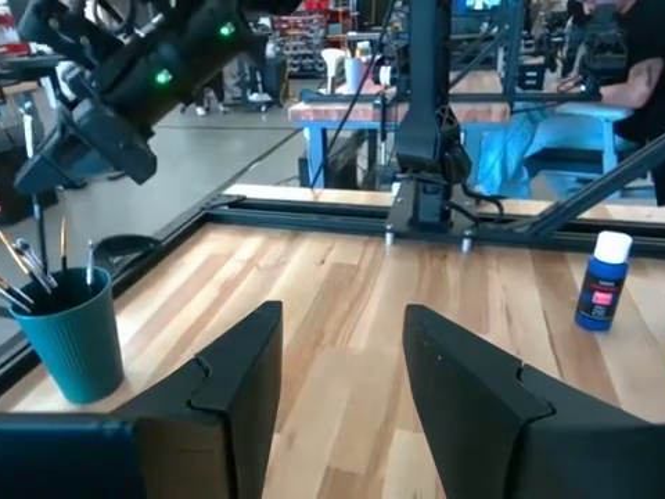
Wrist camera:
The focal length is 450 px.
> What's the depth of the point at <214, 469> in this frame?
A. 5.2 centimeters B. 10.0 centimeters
A
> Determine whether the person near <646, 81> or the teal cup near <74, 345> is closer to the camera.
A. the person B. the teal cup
B
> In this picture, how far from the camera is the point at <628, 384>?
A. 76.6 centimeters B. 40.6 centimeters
B
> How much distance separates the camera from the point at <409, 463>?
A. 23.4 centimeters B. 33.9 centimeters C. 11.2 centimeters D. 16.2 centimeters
B
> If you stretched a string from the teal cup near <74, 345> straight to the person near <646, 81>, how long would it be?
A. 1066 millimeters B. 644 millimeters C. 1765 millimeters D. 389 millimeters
C
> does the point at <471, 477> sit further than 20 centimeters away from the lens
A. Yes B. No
B
